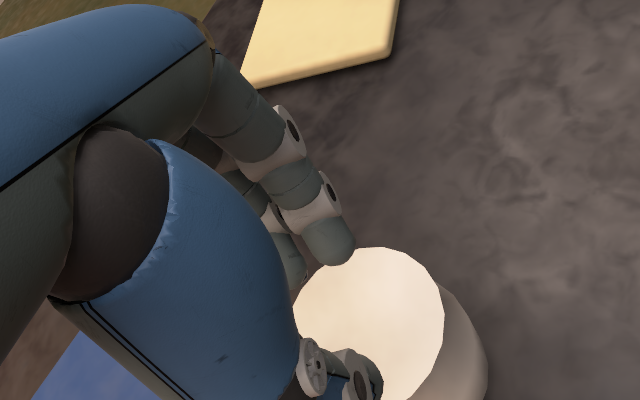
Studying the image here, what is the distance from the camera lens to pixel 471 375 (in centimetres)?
33.5

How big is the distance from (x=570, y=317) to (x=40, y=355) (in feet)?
1.825

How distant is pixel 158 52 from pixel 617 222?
1.144 feet

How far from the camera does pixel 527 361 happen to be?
1.214 feet

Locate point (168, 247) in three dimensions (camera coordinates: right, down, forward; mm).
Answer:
(-31, 10, 115)

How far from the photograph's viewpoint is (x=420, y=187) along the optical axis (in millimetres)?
484

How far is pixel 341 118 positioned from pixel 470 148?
0.151 meters

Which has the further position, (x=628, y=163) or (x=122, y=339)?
(x=628, y=163)

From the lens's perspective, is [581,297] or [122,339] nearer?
[122,339]

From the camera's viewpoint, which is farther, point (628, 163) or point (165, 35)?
point (628, 163)

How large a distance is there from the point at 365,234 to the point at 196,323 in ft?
1.219

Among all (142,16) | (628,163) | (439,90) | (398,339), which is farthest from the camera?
(439,90)

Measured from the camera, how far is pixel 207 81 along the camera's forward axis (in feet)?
0.574

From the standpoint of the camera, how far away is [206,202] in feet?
0.401

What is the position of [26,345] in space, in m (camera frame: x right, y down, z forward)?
(-0.343, 0.170, 0.651)

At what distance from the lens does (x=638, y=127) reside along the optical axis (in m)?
0.413

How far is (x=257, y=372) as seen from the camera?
0.139 meters

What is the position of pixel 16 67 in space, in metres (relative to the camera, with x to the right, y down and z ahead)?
(-0.058, -0.025, 0.106)

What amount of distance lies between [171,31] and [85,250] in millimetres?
82

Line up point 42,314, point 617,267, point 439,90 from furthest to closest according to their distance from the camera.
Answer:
1. point 42,314
2. point 439,90
3. point 617,267

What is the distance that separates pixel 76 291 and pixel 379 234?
0.382 metres

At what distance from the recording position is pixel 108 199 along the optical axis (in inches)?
4.23

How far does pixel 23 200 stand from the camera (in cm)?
9.1
